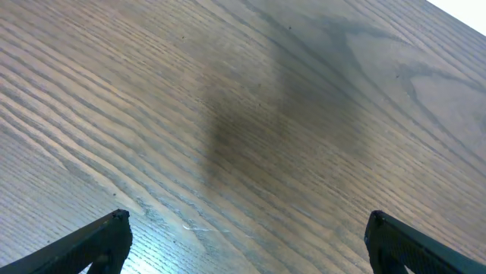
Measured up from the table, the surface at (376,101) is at 0 centimetres.
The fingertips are 13 centimetres off the table.
